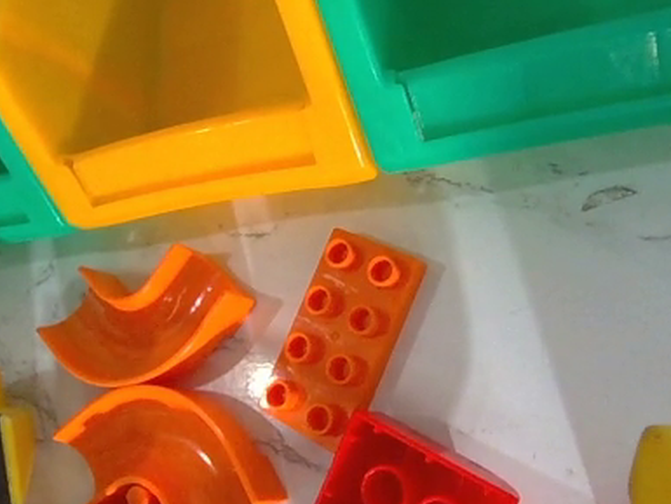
Reading the picture downward from its upper edge, which comes last, the red brick at pixel (413, 503) or the legos at pixel (344, 328)?
the red brick

In standard image coordinates, where y grows downward, which of the legos at pixel (344, 328) or the red brick at pixel (413, 503) has the smaller y value?
the legos

